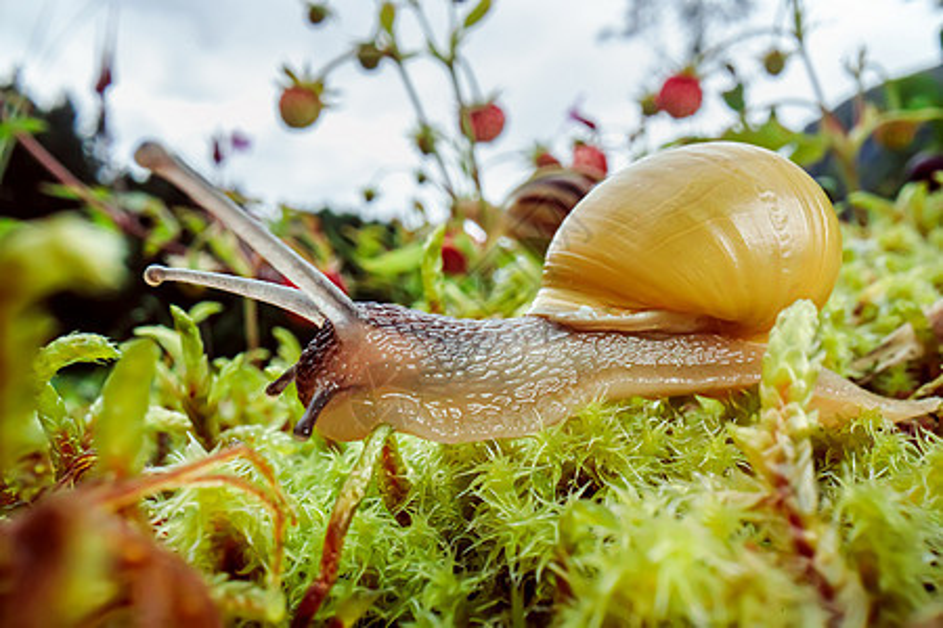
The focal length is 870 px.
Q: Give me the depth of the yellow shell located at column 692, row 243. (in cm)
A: I'd estimate 5.8 centimetres.
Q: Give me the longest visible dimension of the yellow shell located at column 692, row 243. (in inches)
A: 0.8 inches.
